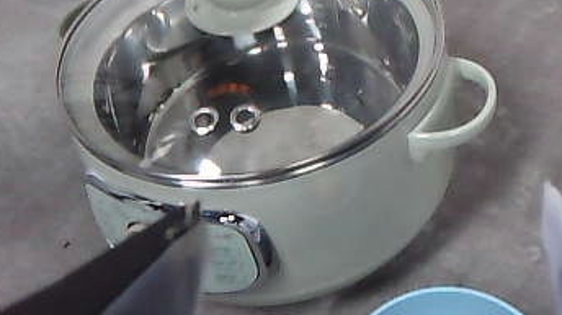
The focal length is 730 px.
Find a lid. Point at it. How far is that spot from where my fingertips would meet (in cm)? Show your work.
Where the fingertips would meet: at (380, 219), depth ≈ 13.4 cm
Lid: at (254, 56), depth ≈ 55.6 cm
Forward = object depth - fingertip depth = 55.6 - 13.4 = 42.2 cm
Right of the fingertips ≈ -9.6 cm
Down from the fingertips ≈ -4.2 cm
Distance = √(forward² + right² + down²) = √(42.2² + (-9.6)² + (-4.2)²) = 43.5 cm
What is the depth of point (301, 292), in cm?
43.9
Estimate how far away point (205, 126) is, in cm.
54.5
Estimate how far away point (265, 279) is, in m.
0.418
